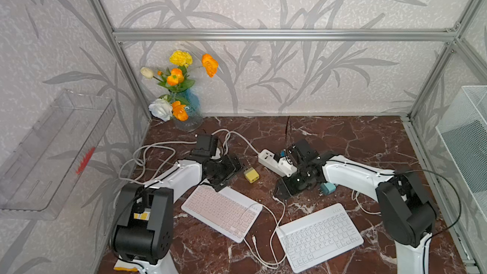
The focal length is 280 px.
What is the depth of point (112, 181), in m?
1.004
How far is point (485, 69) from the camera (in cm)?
84.4
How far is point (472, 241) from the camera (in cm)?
92.1
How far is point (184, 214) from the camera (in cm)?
93.9
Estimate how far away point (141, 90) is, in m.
1.141
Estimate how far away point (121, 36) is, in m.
0.956
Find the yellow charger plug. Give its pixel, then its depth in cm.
(251, 174), 101.6 cm
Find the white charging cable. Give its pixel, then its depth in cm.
(357, 199), 95.3 cm
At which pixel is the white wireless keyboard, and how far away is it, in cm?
(314, 238), 87.8 cm
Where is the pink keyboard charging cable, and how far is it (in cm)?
(274, 267), 82.1 cm
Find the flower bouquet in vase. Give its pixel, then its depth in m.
(181, 106), 0.903 m
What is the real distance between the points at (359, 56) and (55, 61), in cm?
97.9
